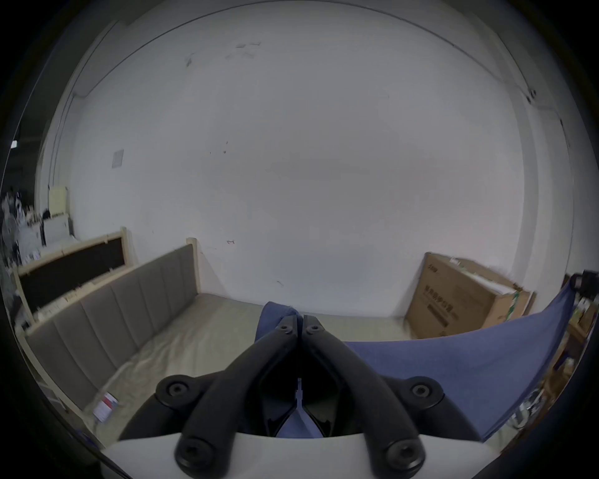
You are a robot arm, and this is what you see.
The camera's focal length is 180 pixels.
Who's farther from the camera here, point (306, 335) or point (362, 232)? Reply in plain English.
Point (362, 232).
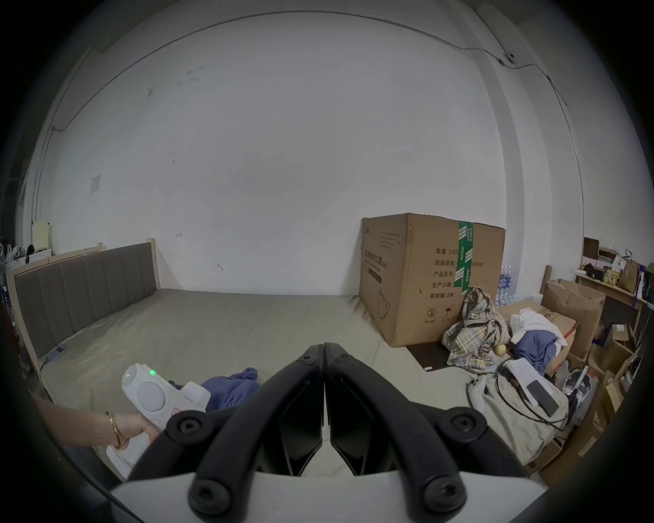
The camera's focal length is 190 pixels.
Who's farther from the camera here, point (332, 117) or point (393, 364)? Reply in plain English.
Point (332, 117).
